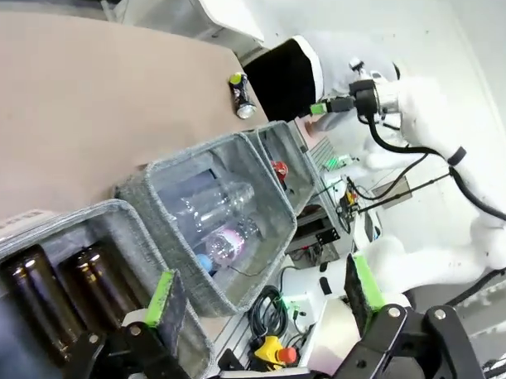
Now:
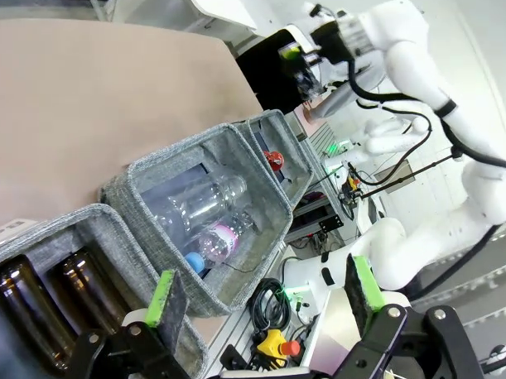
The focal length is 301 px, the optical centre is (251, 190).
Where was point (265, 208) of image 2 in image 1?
[270, 216]
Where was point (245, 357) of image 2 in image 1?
[242, 361]
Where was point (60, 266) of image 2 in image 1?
[73, 258]
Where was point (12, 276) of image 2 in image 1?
[26, 265]
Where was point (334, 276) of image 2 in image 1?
[332, 286]
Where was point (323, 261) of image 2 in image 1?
[321, 270]
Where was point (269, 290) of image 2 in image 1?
[267, 298]
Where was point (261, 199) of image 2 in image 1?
[266, 206]
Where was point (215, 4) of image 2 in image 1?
[226, 14]
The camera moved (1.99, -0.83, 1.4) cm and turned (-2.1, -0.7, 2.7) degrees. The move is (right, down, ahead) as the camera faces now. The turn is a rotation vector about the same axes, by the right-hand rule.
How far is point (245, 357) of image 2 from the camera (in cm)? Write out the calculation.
Same point in image 1: (242, 361)
Lens distortion: too large to triangulate
Estimated depth: about 65.5 cm
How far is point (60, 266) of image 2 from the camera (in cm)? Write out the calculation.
Same point in image 1: (73, 258)
Lens distortion: too large to triangulate
Estimated depth: about 25.7 cm
